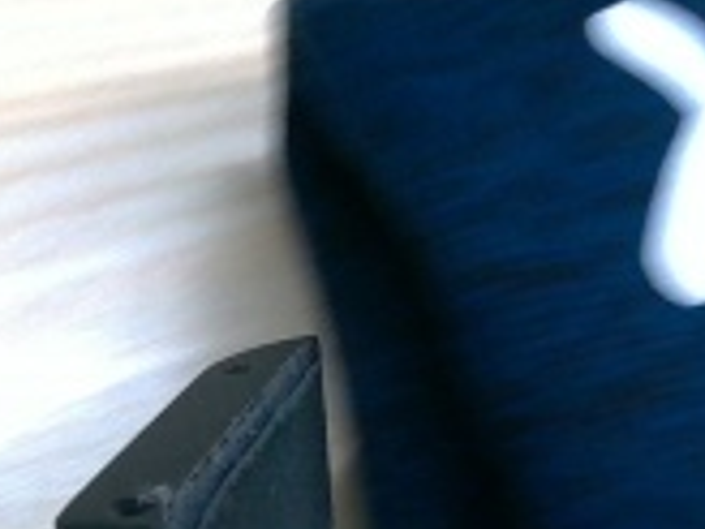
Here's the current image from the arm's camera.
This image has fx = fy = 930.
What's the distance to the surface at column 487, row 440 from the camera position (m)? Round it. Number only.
0.08
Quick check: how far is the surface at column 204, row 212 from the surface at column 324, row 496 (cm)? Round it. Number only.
5
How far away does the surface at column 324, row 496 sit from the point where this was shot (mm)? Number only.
99
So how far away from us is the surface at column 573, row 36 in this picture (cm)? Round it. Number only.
10
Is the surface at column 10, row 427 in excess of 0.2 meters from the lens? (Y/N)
N.
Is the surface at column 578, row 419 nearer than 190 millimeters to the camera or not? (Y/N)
Y.
